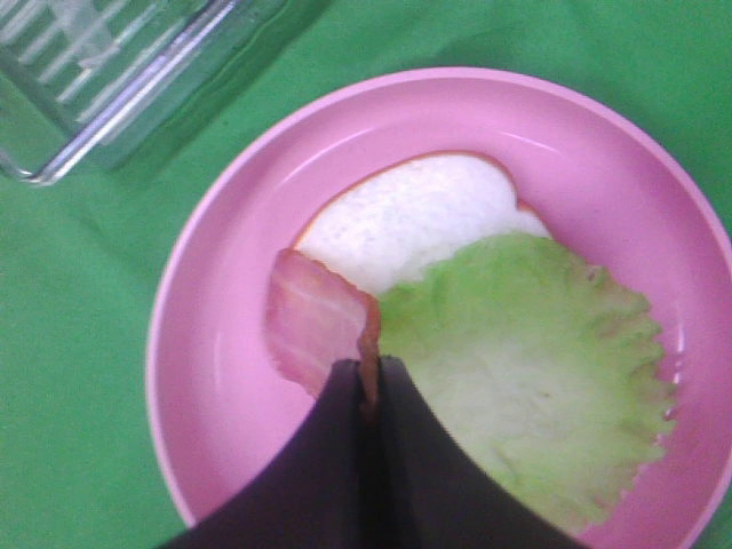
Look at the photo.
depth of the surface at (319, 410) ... 3.7 inches
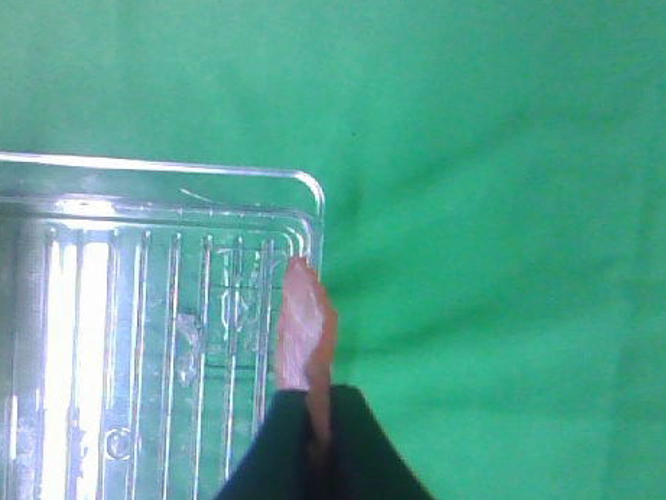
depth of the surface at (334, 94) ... 10.1 inches
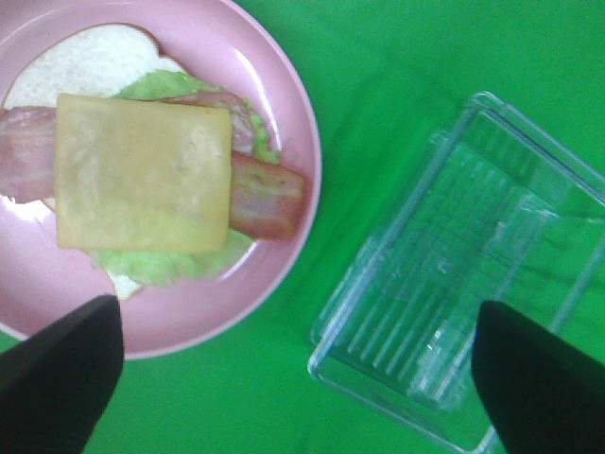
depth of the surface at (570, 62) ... 13.4 inches
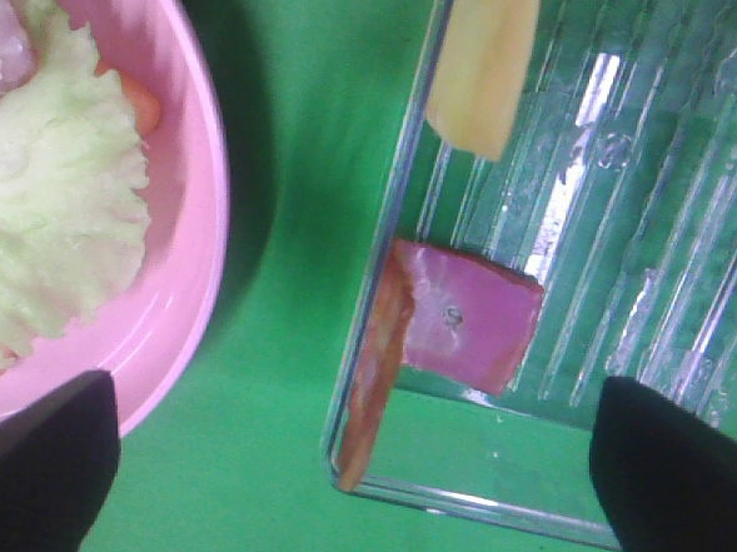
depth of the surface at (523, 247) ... 7.8 inches
